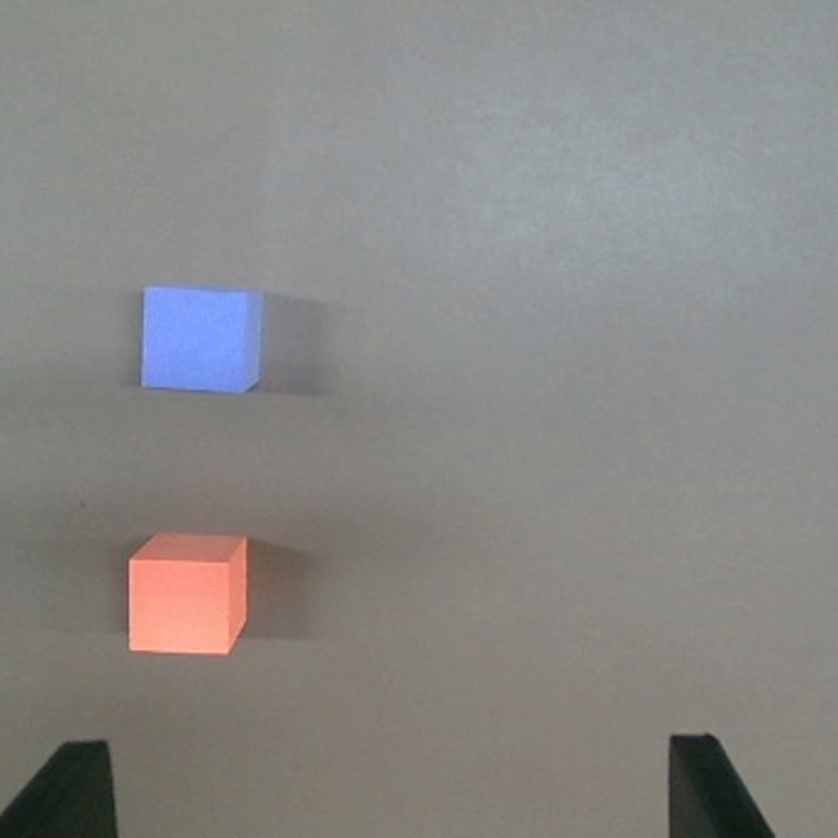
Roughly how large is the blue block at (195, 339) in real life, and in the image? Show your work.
Physical span ≈ 6.7 cm
Opposite edges: (145, 337), (259, 342)
Apparent span = √((259 − 145)² + (342 − 337)²) = 114 px
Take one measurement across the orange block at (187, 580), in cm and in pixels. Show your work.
Physical span ≈ 7.5 cm
Opposite edges: (185, 650), (189, 534)
Apparent span = √((189 − 185)² + (650 − 534)²) = 116 px
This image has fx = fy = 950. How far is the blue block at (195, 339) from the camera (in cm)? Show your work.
Depth = focal length × physical span ÷ apparent span = 950 × 6.7 ÷ 114 = 55.8 cm
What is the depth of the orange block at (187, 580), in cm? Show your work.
Depth = focal length × physical span ÷ apparent span = 950 × 7.5 ÷ 116 = 61.4 cm
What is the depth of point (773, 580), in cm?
65.2
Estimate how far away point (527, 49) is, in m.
0.592
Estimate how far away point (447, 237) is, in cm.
61.0
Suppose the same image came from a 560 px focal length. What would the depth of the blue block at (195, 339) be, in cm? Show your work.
Depth = focal length × physical span ÷ apparent span = 560 × 6.7 ÷ 114 = 32.9 cm
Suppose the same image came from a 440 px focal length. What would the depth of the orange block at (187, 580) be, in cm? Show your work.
Depth = focal length × physical span ÷ apparent span = 440 × 7.5 ÷ 116 = 28.4 cm
